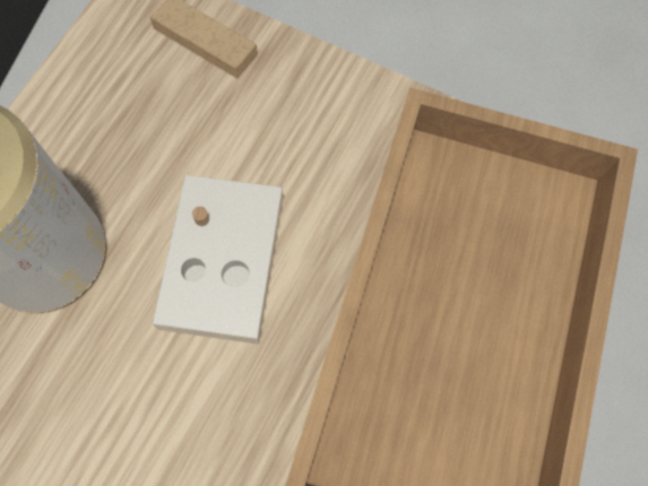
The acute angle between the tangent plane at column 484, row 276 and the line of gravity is 90 degrees.
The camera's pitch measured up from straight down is 21 degrees.
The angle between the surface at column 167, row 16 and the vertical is 90 degrees.
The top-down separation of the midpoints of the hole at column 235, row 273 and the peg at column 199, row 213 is 4 centimeters.
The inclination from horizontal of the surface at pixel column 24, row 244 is 90 degrees.
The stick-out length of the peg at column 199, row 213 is 1 centimeter.
